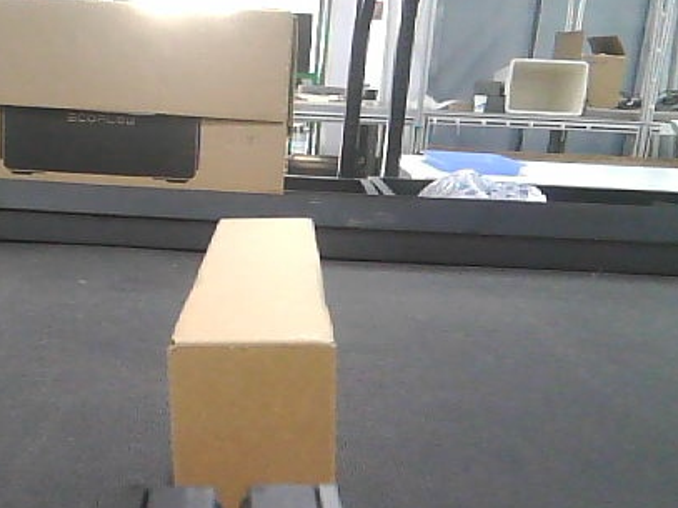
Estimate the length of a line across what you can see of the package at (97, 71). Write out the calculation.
Physical span: about 21.5 cm
Endpoints: (91, 182), (102, 3)
Span in the image = sqrt((102 - 91)^2 + (182 - 3)^2) = 179 px
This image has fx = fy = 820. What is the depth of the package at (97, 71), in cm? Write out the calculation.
Depth = focal length * physical span / span in the image = 820 * 21.5 / 179 = 98.5 cm
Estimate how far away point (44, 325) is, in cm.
73.5
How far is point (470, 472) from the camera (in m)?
0.51
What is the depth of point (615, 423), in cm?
59.2
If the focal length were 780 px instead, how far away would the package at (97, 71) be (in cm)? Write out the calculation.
Depth = focal length * physical span / span in the image = 780 * 21.5 / 179 = 93.7 cm
